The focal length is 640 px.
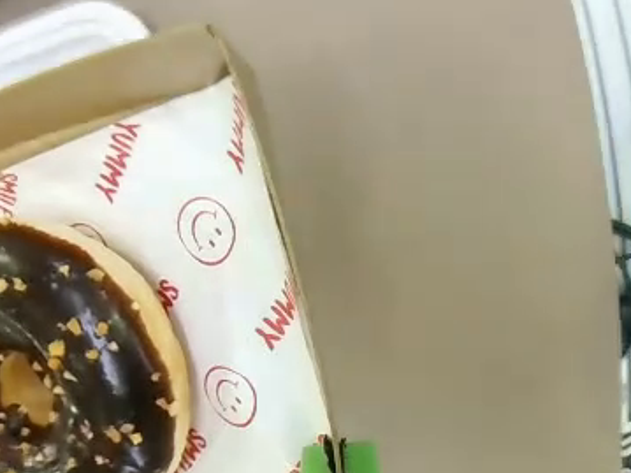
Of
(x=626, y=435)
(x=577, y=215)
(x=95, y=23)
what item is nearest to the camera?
(x=95, y=23)

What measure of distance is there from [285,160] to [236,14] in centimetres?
9.2

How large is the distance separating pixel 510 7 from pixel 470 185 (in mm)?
109

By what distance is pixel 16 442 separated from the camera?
0.160 meters

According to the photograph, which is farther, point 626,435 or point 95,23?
point 626,435

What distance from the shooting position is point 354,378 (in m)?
0.403

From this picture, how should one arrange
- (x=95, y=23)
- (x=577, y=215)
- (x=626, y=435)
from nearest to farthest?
(x=95, y=23) < (x=577, y=215) < (x=626, y=435)

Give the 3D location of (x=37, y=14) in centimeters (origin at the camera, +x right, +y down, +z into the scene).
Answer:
(-17.3, -14.4, 36.3)

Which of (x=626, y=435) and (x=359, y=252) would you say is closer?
(x=359, y=252)

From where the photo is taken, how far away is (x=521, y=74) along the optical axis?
0.356 m

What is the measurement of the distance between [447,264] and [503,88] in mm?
111

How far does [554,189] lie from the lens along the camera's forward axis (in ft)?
1.209

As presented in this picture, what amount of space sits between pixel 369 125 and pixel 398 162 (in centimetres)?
2.7

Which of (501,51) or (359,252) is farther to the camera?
(359,252)

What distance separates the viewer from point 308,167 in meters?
0.376

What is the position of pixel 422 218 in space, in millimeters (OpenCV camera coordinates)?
(64, -11, 378)

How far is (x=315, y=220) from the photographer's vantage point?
38.3 centimetres

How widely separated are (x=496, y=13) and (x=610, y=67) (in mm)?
197

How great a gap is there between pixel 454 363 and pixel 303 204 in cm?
13.9

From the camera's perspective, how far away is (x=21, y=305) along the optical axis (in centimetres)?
15.2

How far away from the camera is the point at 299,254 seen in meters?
0.387

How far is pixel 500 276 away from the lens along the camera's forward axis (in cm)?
38.3

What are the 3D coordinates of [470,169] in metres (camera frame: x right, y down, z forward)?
(0.091, -0.040, 0.370)
